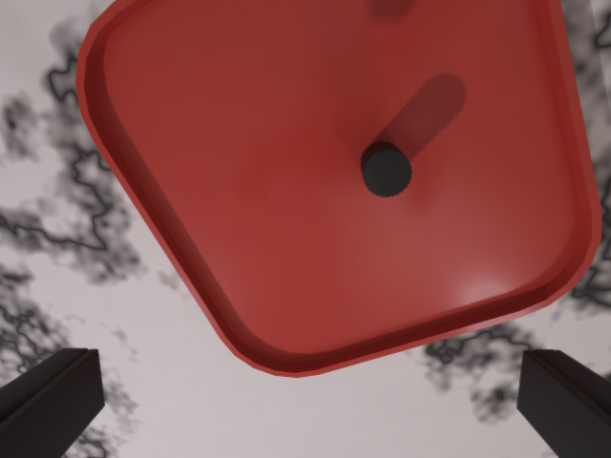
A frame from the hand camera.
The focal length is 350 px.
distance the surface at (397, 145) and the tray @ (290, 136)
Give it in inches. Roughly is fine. 2
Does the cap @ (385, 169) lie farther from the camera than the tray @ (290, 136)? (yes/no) no
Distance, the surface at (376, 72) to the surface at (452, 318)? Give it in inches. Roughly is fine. 5
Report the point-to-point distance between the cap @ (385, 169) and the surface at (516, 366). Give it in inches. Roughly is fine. 5
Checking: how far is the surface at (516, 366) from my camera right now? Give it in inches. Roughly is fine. 7
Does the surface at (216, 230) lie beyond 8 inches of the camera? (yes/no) no
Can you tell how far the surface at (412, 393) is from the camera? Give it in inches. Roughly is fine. 8
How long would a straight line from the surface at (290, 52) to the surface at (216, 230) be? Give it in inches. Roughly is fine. 3
